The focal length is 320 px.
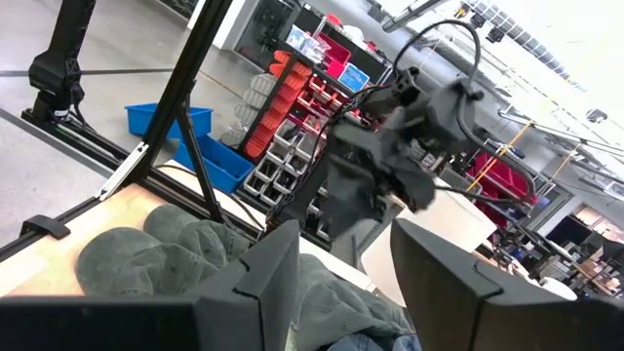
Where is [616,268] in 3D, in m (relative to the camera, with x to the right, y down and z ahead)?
(4.603, 1.384, 4.713)

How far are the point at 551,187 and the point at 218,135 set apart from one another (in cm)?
551.9

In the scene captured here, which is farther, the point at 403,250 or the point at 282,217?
the point at 282,217

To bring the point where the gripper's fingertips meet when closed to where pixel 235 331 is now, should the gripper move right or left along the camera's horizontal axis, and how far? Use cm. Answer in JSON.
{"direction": "left", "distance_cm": 2.2}

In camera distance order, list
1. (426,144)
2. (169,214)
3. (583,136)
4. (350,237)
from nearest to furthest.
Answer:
(426,144) → (169,214) → (350,237) → (583,136)

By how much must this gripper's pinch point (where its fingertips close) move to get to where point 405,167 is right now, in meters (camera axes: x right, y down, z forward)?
(0.104, -0.031, 0.284)

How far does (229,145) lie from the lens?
312.9 cm

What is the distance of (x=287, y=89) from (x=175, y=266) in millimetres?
2403

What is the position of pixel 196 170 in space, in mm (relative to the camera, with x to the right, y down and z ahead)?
(-277, -17, 741)

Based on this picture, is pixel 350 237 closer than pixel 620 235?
Yes

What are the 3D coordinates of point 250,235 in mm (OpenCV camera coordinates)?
(-170, 155, 838)

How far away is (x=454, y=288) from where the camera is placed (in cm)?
6.6

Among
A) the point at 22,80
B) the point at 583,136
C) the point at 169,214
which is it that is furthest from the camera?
the point at 583,136

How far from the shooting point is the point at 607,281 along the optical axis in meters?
4.754

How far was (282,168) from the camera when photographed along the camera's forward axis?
250.1cm

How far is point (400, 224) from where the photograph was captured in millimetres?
99

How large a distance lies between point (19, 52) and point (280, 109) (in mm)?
2209

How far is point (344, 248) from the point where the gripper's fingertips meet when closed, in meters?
3.017

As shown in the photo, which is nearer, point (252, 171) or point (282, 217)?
point (282, 217)

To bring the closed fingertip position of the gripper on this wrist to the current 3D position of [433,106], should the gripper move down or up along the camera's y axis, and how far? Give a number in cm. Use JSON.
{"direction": "up", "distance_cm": 9.8}

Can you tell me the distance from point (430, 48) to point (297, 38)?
3278 mm

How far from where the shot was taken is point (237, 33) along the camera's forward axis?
5.740 metres

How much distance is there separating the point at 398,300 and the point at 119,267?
20.56 inches

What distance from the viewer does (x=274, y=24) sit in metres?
5.730

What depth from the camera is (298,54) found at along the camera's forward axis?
2.711 m

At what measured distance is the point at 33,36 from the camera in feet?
9.623

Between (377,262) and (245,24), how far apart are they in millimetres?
5999
